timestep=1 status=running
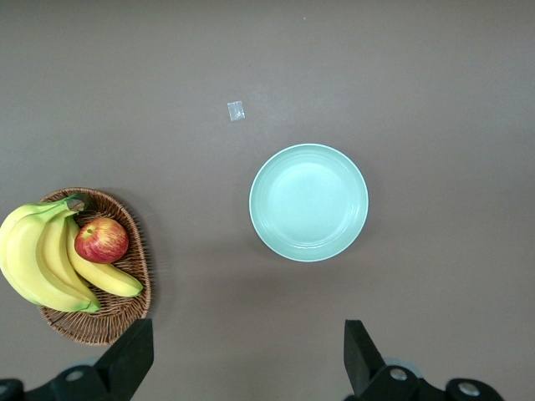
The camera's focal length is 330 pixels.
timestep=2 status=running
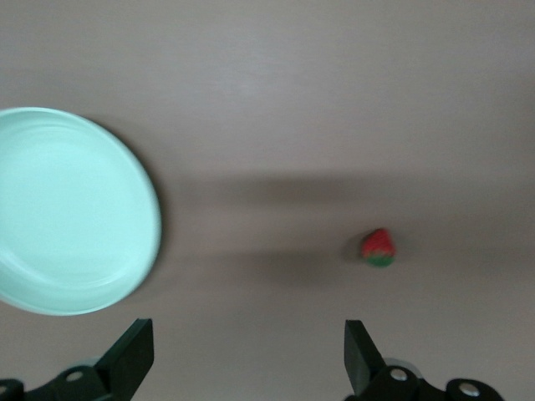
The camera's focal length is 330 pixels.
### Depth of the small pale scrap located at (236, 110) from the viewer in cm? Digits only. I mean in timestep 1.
54.6

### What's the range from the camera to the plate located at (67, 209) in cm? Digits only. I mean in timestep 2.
31.8

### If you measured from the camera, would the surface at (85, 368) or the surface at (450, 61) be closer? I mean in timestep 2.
surface at (85, 368)

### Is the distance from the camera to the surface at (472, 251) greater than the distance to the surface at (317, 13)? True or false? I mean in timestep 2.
true

